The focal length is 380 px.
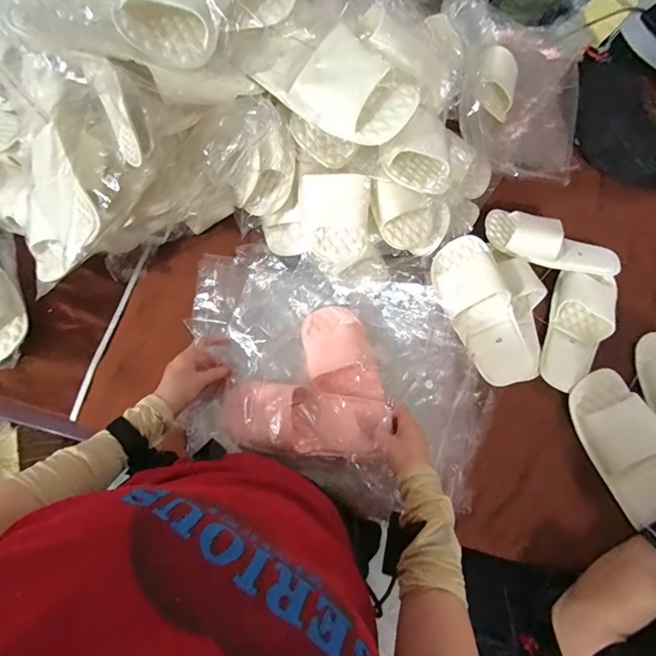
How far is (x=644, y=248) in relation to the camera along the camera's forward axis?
0.70 meters

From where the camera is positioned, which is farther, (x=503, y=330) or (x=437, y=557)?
(x=503, y=330)

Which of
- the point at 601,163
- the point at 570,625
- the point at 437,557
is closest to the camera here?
the point at 437,557

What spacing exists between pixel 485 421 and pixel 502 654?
466 millimetres

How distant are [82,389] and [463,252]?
0.64 meters

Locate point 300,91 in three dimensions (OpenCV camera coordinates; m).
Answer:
(-0.033, -0.288, 0.461)

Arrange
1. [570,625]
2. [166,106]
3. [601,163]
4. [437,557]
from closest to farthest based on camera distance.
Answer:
[437,557], [166,106], [570,625], [601,163]

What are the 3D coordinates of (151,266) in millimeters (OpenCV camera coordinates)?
(-299, -105, 647)

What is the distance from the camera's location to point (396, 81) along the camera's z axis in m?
0.48

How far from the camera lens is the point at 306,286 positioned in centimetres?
62.1

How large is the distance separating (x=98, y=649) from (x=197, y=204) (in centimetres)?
57.2

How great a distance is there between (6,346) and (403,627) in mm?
647

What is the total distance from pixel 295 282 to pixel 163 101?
0.29 meters

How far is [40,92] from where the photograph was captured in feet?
1.64

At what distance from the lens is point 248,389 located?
59.7 centimetres

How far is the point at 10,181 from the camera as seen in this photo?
1.985 feet

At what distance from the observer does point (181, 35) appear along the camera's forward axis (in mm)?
458

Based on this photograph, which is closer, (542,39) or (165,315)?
(165,315)

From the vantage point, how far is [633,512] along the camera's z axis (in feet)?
1.84

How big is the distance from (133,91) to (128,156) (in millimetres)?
68

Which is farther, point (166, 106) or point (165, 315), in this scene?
point (165, 315)

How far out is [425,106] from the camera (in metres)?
0.50

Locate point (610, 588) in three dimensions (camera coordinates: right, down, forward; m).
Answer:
(0.376, 0.347, 0.520)
